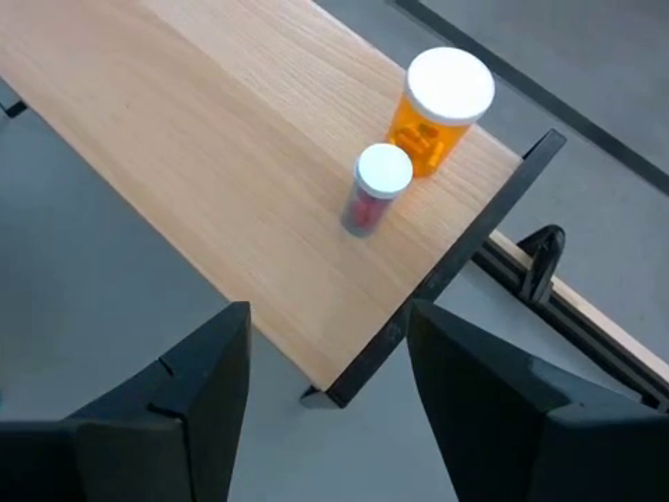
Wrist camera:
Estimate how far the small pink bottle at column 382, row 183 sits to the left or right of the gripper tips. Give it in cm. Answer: Right 3.0 centimetres.
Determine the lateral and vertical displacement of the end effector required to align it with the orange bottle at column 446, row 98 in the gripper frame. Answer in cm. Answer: Right 6.4 centimetres, then up 4.7 centimetres.
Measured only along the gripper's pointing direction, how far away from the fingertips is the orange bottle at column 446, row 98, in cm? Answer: 13.9 centimetres.
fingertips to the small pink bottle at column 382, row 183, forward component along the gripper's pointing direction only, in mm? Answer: 112 millimetres.
